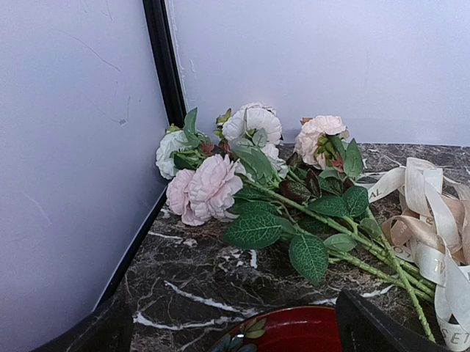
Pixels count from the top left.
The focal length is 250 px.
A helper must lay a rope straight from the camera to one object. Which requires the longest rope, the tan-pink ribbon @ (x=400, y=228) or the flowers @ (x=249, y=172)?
the flowers
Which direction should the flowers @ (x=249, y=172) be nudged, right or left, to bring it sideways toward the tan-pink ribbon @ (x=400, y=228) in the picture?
right
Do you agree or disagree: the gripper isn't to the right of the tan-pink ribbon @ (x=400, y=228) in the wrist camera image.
agree
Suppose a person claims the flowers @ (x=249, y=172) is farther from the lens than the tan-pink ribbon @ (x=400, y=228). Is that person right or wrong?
right
